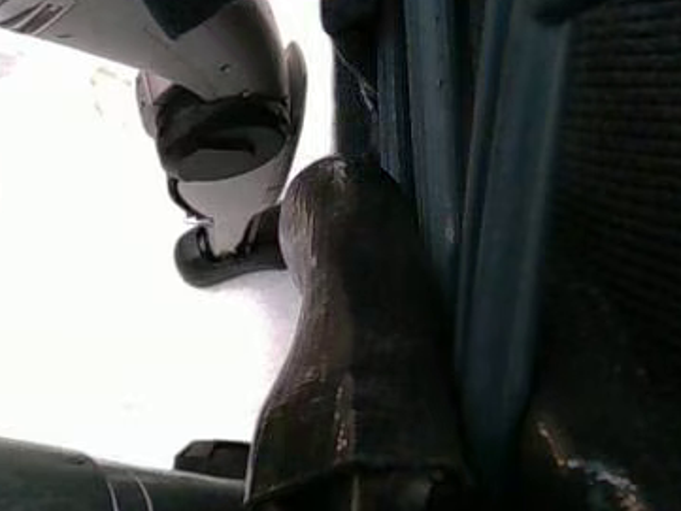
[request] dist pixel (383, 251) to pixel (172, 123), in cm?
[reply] Looks like 34.7 cm.
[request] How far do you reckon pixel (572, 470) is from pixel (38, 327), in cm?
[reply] That's roughly 74.8 cm.
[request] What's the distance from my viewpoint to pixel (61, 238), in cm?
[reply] Estimated at 75.7 cm.
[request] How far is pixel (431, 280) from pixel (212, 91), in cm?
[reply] Looks like 33.2 cm.
